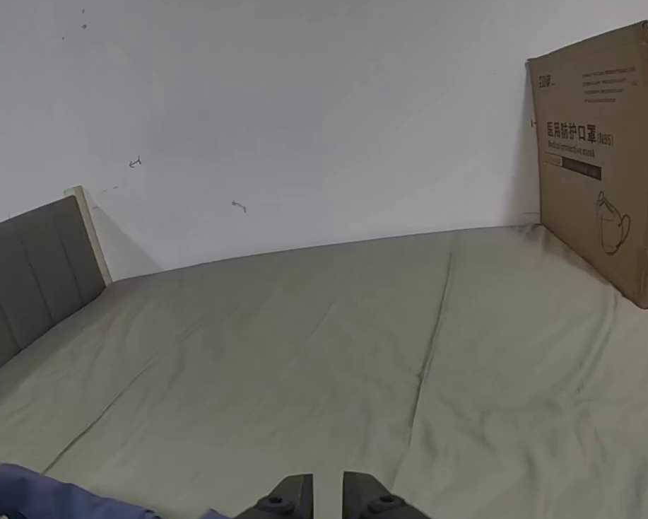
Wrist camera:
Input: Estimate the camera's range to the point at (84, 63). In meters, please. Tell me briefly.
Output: Depth: 1.150 m.
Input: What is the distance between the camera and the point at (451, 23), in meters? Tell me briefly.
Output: 1.004 m, roughly.
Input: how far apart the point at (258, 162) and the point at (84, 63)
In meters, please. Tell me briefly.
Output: My estimate is 0.746 m.
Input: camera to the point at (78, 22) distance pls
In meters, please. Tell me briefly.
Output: 1.100 m, roughly.
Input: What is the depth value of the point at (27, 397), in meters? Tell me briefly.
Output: 0.643 m from the camera.
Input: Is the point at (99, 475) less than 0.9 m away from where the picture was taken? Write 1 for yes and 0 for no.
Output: 1
